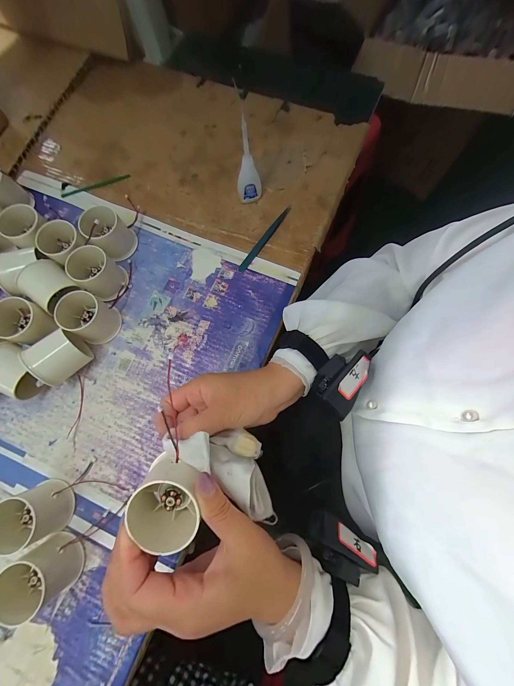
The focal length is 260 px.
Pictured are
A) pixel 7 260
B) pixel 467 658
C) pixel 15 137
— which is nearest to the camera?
pixel 467 658

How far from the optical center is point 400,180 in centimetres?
104.2

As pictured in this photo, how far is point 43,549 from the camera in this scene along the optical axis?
257 millimetres

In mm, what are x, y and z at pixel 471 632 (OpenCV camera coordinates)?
(122, 165, 147)

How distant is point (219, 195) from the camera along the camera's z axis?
40.4cm

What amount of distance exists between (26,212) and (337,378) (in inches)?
17.20

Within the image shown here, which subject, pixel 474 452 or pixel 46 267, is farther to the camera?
pixel 46 267

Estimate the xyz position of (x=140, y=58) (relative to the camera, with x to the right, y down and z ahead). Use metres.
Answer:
(-0.220, -0.538, 0.488)

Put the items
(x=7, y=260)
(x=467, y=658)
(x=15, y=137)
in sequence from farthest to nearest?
(x=15, y=137)
(x=7, y=260)
(x=467, y=658)

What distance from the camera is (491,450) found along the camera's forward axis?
0.552 ft

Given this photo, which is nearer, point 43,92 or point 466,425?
point 466,425

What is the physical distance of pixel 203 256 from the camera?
0.374 meters

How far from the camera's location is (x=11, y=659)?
26.0 cm

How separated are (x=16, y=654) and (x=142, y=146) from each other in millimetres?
662

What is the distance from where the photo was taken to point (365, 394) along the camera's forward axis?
0.250 meters

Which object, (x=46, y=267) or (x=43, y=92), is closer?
(x=46, y=267)

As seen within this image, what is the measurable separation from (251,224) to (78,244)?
23.4 centimetres

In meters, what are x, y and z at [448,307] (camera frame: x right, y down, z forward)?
(0.157, -0.029, 0.210)

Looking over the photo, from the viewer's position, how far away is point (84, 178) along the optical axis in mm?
408

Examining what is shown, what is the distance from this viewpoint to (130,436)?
31.3cm

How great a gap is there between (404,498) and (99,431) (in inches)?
12.84

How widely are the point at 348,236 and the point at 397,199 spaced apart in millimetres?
239

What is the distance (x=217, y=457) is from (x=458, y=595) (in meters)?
0.176
